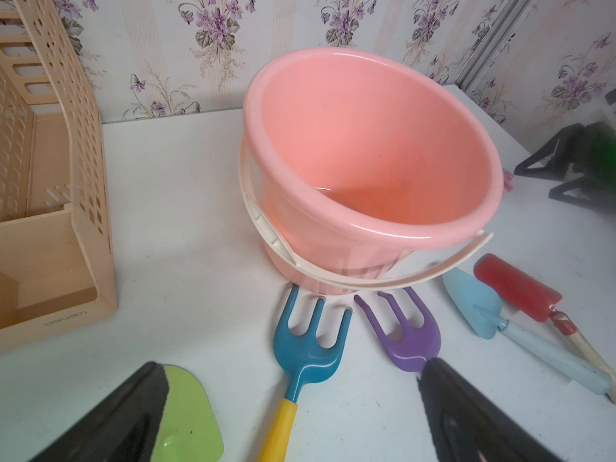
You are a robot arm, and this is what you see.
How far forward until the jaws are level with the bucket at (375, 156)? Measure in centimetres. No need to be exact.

around 27 centimetres

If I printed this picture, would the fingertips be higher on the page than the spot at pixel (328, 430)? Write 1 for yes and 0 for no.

1

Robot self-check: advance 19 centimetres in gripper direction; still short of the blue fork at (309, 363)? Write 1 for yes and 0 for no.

0

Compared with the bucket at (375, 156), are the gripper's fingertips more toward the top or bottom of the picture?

bottom

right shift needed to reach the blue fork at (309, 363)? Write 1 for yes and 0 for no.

1

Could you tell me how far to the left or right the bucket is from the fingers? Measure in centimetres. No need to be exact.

right: 10 centimetres

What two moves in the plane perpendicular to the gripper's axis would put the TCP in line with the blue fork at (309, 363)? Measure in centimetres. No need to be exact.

right: 1 centimetre, down: 15 centimetres

